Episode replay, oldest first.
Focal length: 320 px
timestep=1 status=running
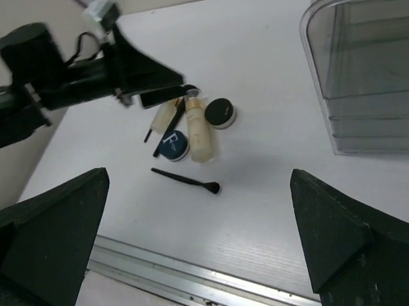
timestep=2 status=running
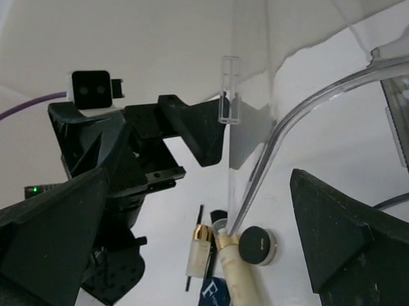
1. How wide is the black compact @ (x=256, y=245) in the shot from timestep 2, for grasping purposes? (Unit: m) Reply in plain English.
It measures about 0.067 meters.
